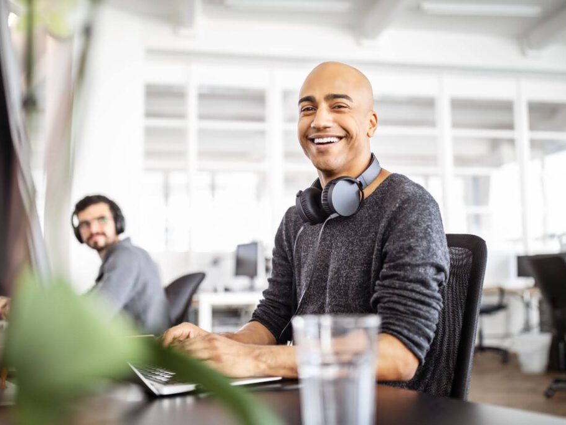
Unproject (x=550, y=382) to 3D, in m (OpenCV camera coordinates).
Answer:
(2.03, 1.29, 4.43)

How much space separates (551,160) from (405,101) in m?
2.55

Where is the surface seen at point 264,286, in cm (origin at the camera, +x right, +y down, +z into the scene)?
(-18, 73, 574)

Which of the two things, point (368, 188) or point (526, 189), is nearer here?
point (368, 188)

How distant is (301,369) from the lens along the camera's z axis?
1.39 ft

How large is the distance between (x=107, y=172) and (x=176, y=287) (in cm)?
316

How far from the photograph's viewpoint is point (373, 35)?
6368 millimetres

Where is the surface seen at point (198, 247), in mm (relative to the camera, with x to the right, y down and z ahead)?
(-921, 385, 6465)

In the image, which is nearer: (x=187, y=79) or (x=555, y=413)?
(x=555, y=413)

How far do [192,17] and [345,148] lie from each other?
5028 millimetres

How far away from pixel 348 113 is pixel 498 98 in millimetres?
6390

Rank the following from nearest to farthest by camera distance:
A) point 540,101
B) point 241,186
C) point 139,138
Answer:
point 139,138 < point 540,101 < point 241,186

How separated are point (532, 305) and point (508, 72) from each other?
2.84 m

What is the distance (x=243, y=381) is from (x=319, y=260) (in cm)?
52

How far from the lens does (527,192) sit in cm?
711

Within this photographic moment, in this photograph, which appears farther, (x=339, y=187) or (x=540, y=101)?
(x=540, y=101)

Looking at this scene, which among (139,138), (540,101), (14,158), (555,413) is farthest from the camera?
(540,101)

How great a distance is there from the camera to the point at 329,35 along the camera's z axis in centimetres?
656

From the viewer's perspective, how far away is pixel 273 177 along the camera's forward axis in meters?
6.65

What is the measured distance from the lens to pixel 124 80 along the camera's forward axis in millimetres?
6102

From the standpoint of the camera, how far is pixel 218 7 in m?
6.09

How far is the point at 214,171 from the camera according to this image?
22.7 ft

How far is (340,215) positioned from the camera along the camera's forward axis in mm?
1244
